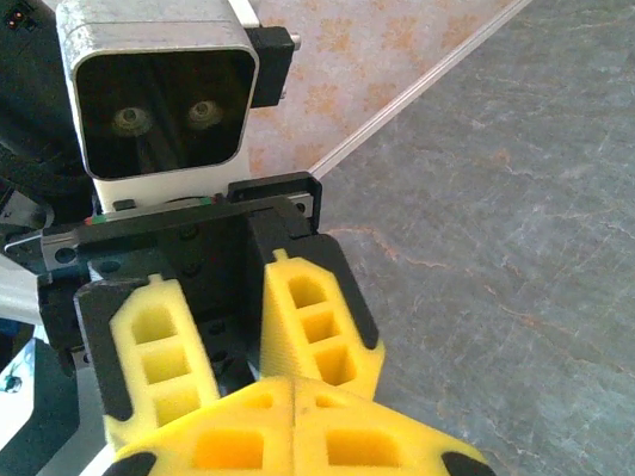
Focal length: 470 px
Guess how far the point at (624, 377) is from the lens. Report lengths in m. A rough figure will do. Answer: 0.32 metres
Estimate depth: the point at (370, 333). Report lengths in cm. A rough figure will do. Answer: 13 centimetres
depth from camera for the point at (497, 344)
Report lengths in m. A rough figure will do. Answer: 0.38 metres
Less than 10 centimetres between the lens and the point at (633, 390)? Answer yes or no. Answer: no
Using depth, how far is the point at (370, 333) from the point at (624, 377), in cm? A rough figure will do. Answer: 28 centimetres
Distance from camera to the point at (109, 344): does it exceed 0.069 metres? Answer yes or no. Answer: yes
